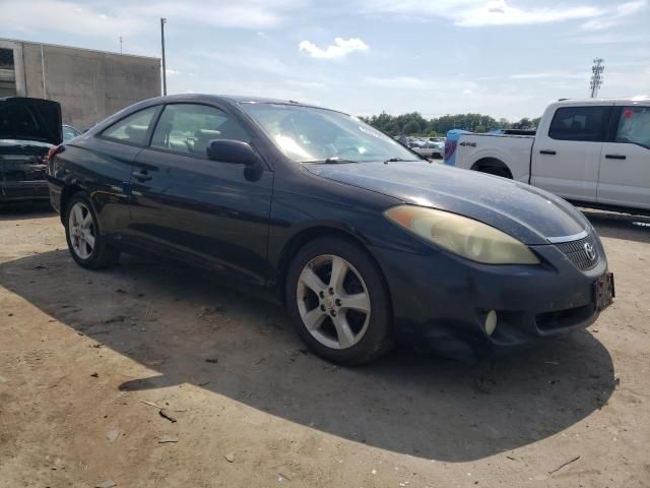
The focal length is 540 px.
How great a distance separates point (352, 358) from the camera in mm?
2947

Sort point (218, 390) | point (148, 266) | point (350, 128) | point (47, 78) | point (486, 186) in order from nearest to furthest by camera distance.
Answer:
1. point (218, 390)
2. point (486, 186)
3. point (350, 128)
4. point (148, 266)
5. point (47, 78)

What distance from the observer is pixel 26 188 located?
291 inches

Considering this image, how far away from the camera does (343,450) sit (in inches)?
90.0

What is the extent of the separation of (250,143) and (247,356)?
132cm

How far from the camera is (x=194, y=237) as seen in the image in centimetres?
367

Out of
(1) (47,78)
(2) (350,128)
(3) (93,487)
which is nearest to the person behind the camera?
(3) (93,487)

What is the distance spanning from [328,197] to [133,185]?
1.84 m

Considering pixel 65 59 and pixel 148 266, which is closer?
pixel 148 266

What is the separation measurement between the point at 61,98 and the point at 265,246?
42396mm

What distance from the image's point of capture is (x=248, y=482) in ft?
6.80

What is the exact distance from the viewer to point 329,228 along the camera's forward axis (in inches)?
118

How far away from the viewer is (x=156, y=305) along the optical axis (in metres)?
3.98

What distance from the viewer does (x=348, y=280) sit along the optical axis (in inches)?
118

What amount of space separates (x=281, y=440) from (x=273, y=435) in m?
0.05

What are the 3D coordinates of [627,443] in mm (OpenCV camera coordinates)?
(1332, 880, 2387)

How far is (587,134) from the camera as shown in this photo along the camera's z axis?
26.7 feet

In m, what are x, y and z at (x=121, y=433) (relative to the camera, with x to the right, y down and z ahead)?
(-0.89, 0.83, 2.36)

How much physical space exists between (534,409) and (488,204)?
107cm

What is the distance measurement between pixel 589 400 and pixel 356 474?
54.6 inches

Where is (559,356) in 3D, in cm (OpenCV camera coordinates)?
(141, 68, 326)

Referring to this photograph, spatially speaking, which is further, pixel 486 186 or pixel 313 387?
pixel 486 186

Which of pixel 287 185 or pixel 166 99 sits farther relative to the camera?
pixel 166 99
